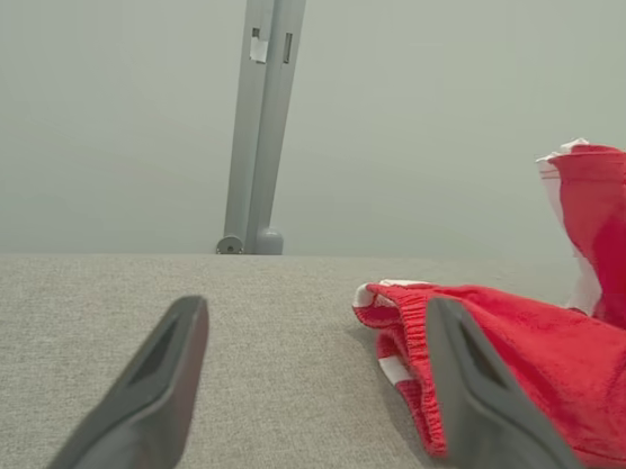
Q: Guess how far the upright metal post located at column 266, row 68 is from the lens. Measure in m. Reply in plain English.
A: The camera is separated from the upright metal post located at column 266, row 68 by 0.696 meters.
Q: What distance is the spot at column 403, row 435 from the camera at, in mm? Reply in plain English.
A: From the viewpoint of this photo, the spot at column 403, row 435 is 266 millimeters away.
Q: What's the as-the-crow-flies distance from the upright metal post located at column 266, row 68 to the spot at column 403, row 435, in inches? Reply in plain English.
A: The vector from the upright metal post located at column 266, row 68 to the spot at column 403, row 435 has a length of 21.1 inches.
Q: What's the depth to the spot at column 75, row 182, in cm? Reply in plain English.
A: From where the picture was taken, the spot at column 75, row 182 is about 66.9 centimeters away.
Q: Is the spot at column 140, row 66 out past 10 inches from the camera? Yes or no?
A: yes
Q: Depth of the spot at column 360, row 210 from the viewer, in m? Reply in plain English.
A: The distance between the lens and the spot at column 360, row 210 is 0.826 meters.
